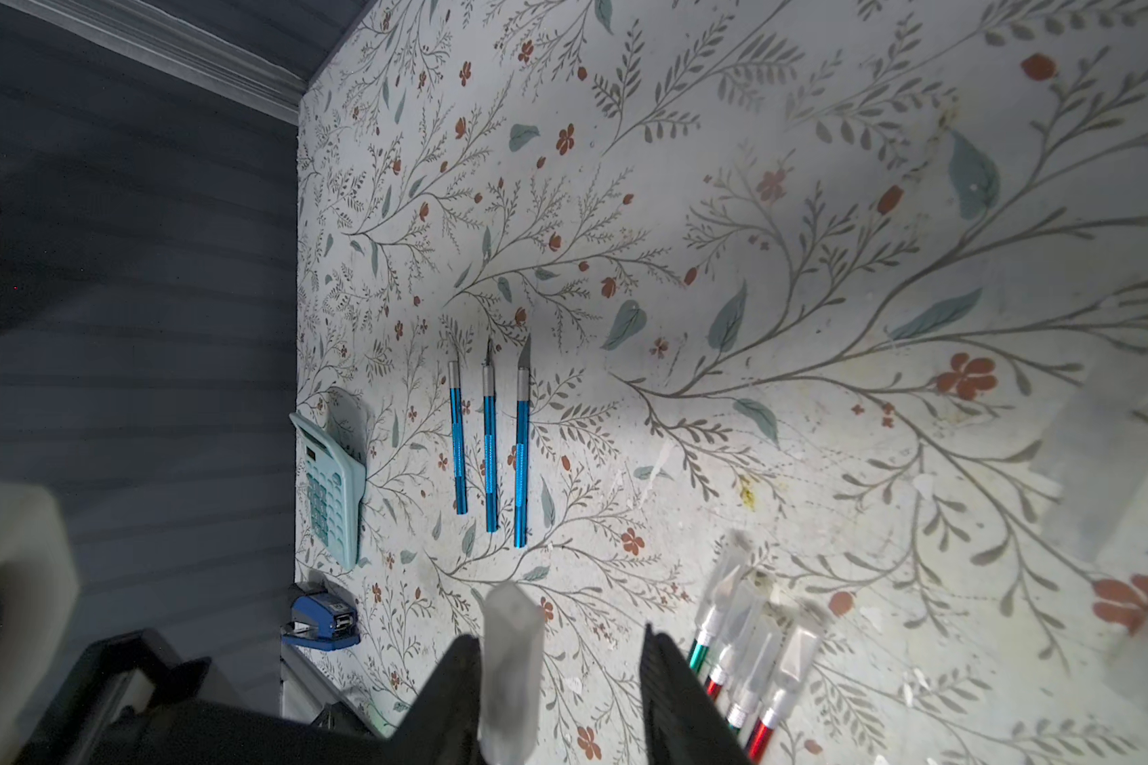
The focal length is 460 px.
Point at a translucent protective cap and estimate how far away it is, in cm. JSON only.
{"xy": [734, 560], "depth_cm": 21.0}
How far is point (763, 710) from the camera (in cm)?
20.0
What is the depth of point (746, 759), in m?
0.062
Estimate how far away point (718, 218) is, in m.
0.224
